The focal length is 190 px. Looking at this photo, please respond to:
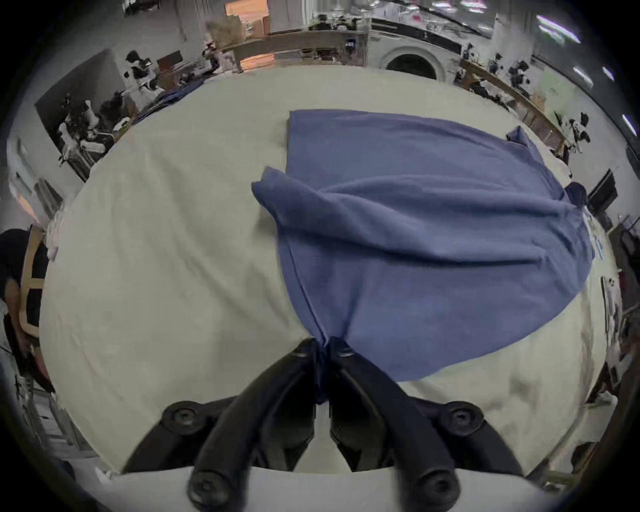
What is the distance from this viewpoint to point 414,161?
189 millimetres

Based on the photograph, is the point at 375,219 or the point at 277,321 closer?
the point at 277,321

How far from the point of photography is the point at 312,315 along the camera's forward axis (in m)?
0.138

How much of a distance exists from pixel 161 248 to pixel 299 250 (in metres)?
0.129

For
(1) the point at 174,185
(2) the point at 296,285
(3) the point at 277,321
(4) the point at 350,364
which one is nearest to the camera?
(4) the point at 350,364

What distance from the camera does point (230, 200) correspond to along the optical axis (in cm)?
15.0

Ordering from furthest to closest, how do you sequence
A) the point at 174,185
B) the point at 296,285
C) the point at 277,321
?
the point at 174,185, the point at 296,285, the point at 277,321

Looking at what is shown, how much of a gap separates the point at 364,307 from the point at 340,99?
0.320 metres

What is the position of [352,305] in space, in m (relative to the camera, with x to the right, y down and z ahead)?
(0.025, 0.038, 0.144)

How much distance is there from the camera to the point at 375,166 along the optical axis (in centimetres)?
18.2

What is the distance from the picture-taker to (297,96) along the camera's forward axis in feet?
0.847

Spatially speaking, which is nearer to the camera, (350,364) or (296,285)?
(350,364)

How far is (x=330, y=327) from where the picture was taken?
0.446 feet

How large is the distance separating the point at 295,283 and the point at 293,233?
0.042 meters

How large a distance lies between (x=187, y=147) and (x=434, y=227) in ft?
1.078

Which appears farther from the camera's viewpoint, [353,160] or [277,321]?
[353,160]

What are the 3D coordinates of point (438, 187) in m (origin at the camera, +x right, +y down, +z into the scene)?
(0.126, -0.074, 0.169)

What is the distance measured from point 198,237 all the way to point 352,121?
0.206 m

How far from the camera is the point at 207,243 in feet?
0.439

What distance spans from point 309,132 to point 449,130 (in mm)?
198

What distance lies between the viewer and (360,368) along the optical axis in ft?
0.310

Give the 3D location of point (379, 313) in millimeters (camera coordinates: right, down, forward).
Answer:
(47, 45, 143)

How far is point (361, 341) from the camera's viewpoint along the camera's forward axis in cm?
13.2
